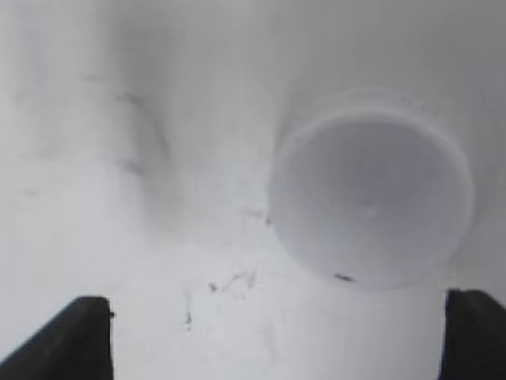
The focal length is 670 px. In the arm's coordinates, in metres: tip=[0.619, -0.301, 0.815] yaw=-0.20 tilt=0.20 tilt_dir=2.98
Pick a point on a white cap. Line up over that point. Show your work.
White cap: at (371, 194)
Spot straight below the gripper: (301, 271)
Offset right in the picture ≈ 0.014 m
Offset up in the picture ≈ 0.022 m
Picture right, in the arm's axes = (cos(yaw), sin(yaw)) = (cos(-0.20), sin(-0.20)) = (0.980, -0.199)
Picture up, in the arm's axes = (-sin(yaw), cos(yaw)) = (0.199, 0.980)
Move = offset right · picture right + offset up · picture up = 0.014 · (0.980, -0.199) + 0.022 · (0.199, 0.980) = (0.018, 0.019) m
New position = tip + move = (0.619, -0.301) + (0.018, 0.019) = (0.637, -0.282) m
Distance to move = √(0.018² + 0.019²) = 0.026 m
Lined up already (within 0.02 m)? 0.026 ≥ 0.02, so no
